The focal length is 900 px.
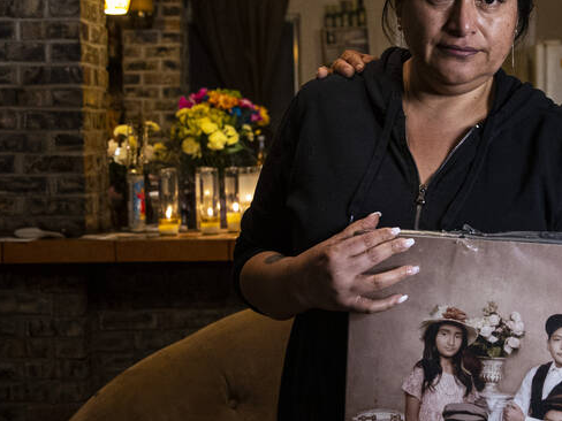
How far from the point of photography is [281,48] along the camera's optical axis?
25.9 feet

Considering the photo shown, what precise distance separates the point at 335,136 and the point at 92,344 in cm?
294

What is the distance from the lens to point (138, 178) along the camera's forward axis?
13.3 ft

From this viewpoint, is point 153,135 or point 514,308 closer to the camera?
point 514,308

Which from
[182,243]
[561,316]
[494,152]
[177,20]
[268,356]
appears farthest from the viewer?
[177,20]

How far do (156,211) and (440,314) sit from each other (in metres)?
3.13

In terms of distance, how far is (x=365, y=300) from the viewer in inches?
44.7

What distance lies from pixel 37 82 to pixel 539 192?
2.79m

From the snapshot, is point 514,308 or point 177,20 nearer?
point 514,308

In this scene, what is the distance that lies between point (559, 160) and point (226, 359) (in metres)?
1.38

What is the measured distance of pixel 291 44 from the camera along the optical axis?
26.0 ft

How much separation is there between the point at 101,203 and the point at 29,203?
327 millimetres

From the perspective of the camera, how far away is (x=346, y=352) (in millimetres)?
1291

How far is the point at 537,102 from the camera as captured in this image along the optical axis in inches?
53.2

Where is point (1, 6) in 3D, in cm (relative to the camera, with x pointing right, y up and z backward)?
(-105, 79, -367)

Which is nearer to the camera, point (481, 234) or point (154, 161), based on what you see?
point (481, 234)

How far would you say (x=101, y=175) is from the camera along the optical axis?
3974mm

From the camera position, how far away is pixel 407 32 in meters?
1.35

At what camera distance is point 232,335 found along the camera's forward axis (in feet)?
8.24

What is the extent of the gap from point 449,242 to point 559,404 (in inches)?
9.8

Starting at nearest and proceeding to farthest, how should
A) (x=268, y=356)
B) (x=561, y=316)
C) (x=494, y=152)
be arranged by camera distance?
(x=561, y=316), (x=494, y=152), (x=268, y=356)

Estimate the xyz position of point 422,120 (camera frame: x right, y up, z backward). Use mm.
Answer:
(216, 139, -1367)

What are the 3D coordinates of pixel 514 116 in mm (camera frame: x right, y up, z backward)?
(350, 141, -1323)
